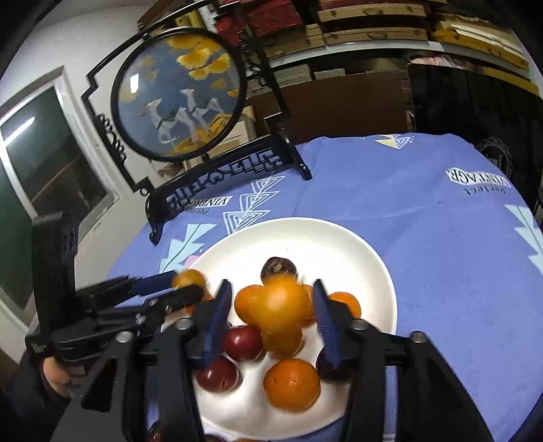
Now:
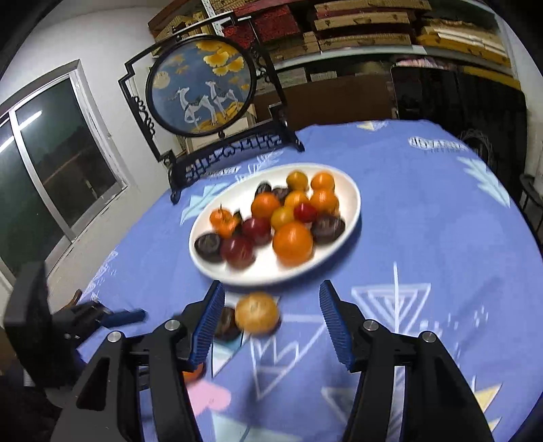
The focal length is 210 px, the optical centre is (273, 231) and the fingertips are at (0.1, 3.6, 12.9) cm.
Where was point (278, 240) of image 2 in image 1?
[273, 382]
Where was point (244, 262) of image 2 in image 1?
[227, 390]
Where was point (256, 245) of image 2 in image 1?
[243, 362]
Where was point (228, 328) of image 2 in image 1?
out of view
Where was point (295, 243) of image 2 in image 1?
[295, 395]
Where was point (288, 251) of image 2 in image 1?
[287, 402]
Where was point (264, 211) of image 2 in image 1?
[252, 316]
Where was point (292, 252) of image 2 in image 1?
[292, 404]
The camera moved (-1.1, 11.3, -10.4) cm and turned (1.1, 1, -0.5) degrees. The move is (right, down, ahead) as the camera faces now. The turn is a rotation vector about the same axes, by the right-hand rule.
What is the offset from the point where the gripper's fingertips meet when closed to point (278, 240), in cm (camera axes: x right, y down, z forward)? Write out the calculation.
In image 1: (273, 382)
Lens distortion: too large to triangulate
Depth ≈ 23.3 cm
Right of the camera = (x - centre x) * depth / focal length = (278 - 273) * 23.3 / 210 = 0.6 cm
Down from the camera = (y - centre y) * depth / focal length = (240 - 231) * 23.3 / 210 = 1.0 cm
From the fingertips = (right, down, depth) - fingertips = (0.6, 1.0, 23.3) - (0.1, 3.6, 12.9) = (0.5, -2.6, 10.4) cm
Between the fingers? no
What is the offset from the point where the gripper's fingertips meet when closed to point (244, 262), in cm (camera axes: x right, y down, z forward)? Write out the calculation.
In image 1: (227, 390)
Lens distortion: too large to triangulate
Depth ≈ 25.4 cm
Right of the camera = (x - centre x) * depth / focal length = (244 - 273) * 25.4 / 210 = -3.5 cm
Down from the camera = (y - centre y) * depth / focal length = (262 - 231) * 25.4 / 210 = 3.7 cm
From the fingertips = (right, down, depth) - fingertips = (-3.5, 3.7, 25.4) - (0.1, 3.6, 12.9) = (-3.6, 0.1, 12.5) cm
Between the fingers? no
